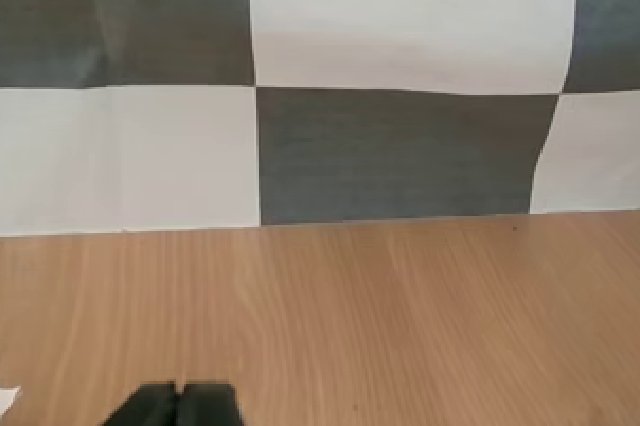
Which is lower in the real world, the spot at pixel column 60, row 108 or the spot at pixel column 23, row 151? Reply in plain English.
The one that's lower is the spot at pixel column 23, row 151.
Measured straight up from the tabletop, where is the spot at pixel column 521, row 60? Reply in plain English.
The spot at pixel column 521, row 60 is 4.1 inches above the tabletop.
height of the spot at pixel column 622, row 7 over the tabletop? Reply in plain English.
The spot at pixel column 622, row 7 is 5.1 inches above the tabletop.
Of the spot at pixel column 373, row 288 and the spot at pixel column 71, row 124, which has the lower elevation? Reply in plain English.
The one that's lower is the spot at pixel column 373, row 288.
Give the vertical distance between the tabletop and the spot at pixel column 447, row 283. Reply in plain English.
Relative to the tabletop, the height of the spot at pixel column 447, row 283 is 0.0 inches.
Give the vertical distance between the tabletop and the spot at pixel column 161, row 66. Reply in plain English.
The spot at pixel column 161, row 66 is 3.9 inches above the tabletop.
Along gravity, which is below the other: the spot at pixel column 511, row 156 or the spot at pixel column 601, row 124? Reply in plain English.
Of the spot at pixel column 511, row 156 and the spot at pixel column 601, row 124, the spot at pixel column 511, row 156 is lower.
